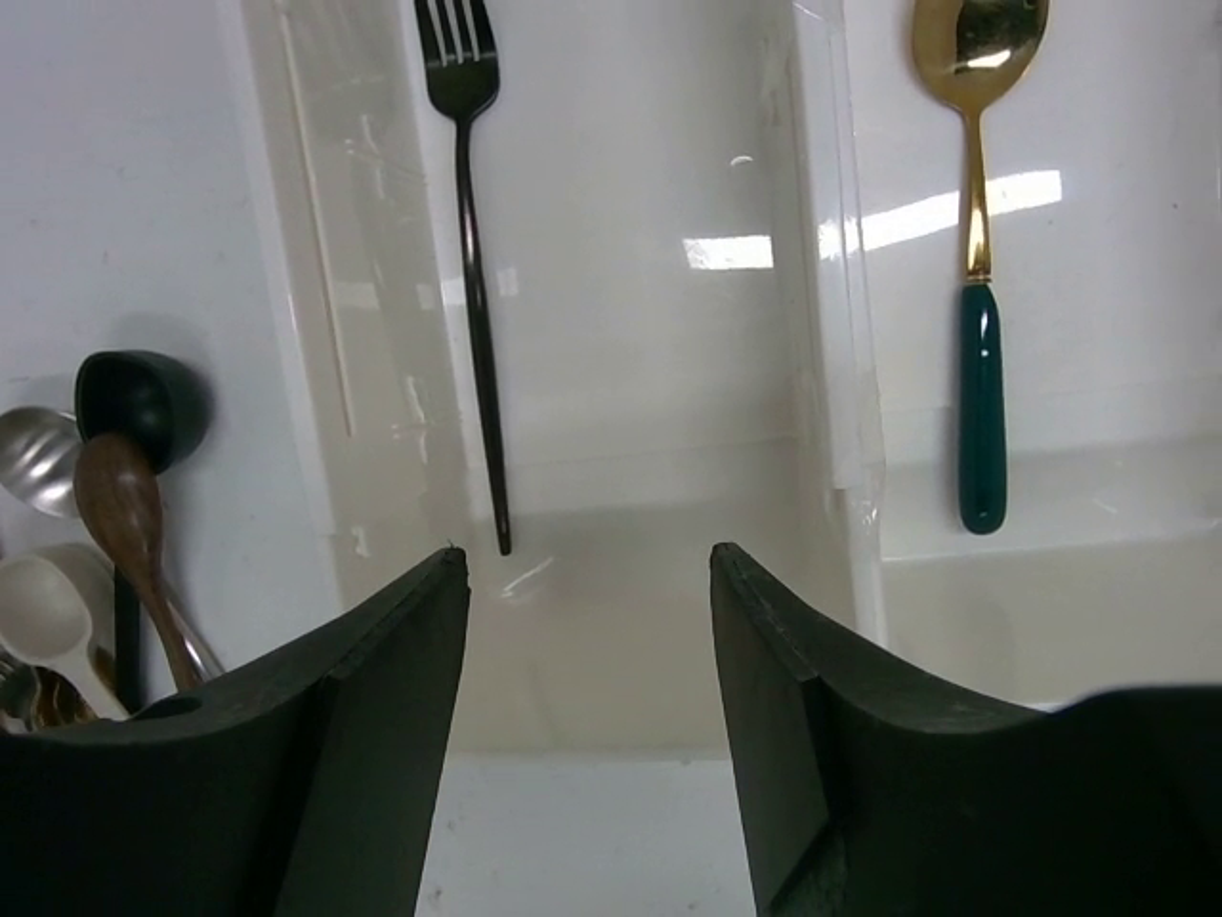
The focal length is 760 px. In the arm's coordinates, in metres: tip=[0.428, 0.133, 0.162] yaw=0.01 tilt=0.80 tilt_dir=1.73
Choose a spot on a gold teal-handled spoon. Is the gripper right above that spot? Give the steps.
Gold teal-handled spoon: at (974, 46)
Spot straight below the gripper: (654, 487)
Gap right in the picture ≈ 0.098 m
Gap up in the picture ≈ 0.133 m
Picture right, in the arm's axes = (cos(yaw), sin(yaw)) = (cos(0.01), sin(0.01)) = (1.000, 0.010)
Picture up, in the arm's axes = (-sin(yaw), cos(yaw)) = (-0.010, 1.000)
Move = gap right * picture right + gap up * picture up = 0.098 * (1.000, 0.010) + 0.133 * (-0.010, 1.000) = (0.097, 0.134) m
New position = tip + move = (0.428, 0.133) + (0.097, 0.134) = (0.525, 0.267) m
Distance to move = sqrt(0.097^2 + 0.134^2) = 0.165 m
Lined up (within 0.02 m)? 0.165 >= 0.02, so no
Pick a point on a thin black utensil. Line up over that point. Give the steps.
Thin black utensil: at (455, 29)
Spot straight below the gripper: (654, 487)
Gap right in the picture ≈ -0.064 m
Gap up in the picture ≈ 0.159 m
Picture right, in the arm's axes = (cos(yaw), sin(yaw)) = (cos(0.01), sin(0.01)) = (1.000, 0.010)
Picture up, in the arm's axes = (-sin(yaw), cos(yaw)) = (-0.010, 1.000)
Move = gap right * picture right + gap up * picture up = -0.064 * (1.000, 0.010) + 0.159 * (-0.010, 1.000) = (-0.066, 0.158) m
New position = tip + move = (0.428, 0.133) + (-0.066, 0.158) = (0.362, 0.291) m
Distance to move = sqrt((-0.066)^2 + 0.158^2) = 0.171 m
Lined up already (within 0.02 m)? 0.171 >= 0.02, so no
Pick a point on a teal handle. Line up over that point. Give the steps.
Teal handle: at (982, 390)
Spot straight below the gripper: (654, 487)
Gap right in the picture ≈ 0.107 m
Gap up in the picture ≈ 0.033 m
Picture right, in the arm's axes = (cos(yaw), sin(yaw)) = (cos(0.01), sin(0.01)) = (1.000, 0.010)
Picture up, in the arm's axes = (-sin(yaw), cos(yaw)) = (-0.010, 1.000)
Move = gap right * picture right + gap up * picture up = 0.107 * (1.000, 0.010) + 0.033 * (-0.010, 1.000) = (0.107, 0.034) m
New position = tip + move = (0.428, 0.133) + (0.107, 0.034) = (0.535, 0.167) m
Distance to move = sqrt(0.107^2 + 0.034^2) = 0.112 m
Lined up already (within 0.02 m)? 0.112 >= 0.02, so no
